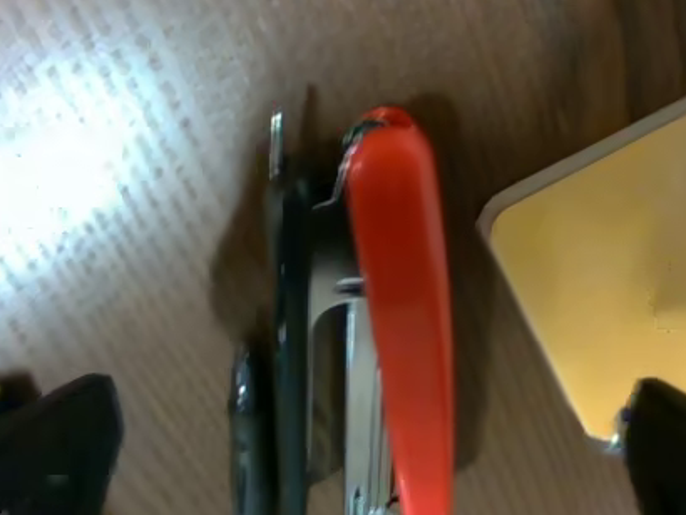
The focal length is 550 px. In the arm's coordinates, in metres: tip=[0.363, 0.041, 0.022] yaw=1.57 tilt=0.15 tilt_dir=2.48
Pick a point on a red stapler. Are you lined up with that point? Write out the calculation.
Red stapler: at (397, 298)
Spot straight below the gripper: (355, 357)
Gap right in the image ~ 0.008 m
Gap up in the image ~ 0.015 m
Image right, in the arm's axes = (cos(yaw), sin(yaw)) = (cos(1.57), sin(1.57)) = (0.001, 1.000)
Image up, in the arm's axes = (-sin(yaw), cos(yaw)) = (-1.000, 0.001)
Move = gap right * image right + gap up * image up = 0.008 * (0.001, 1.000) + 0.015 * (-1.000, 0.001) = (-0.015, 0.008) m
Goal = tip + move = (0.363, 0.041) + (-0.015, 0.008) = (0.348, 0.049) m
Length of the move = sqrt((-0.015)**2 + 0.008**2) = 0.017 m
Lined up (within 0.02 m)? 0.017 < 0.02, so yes
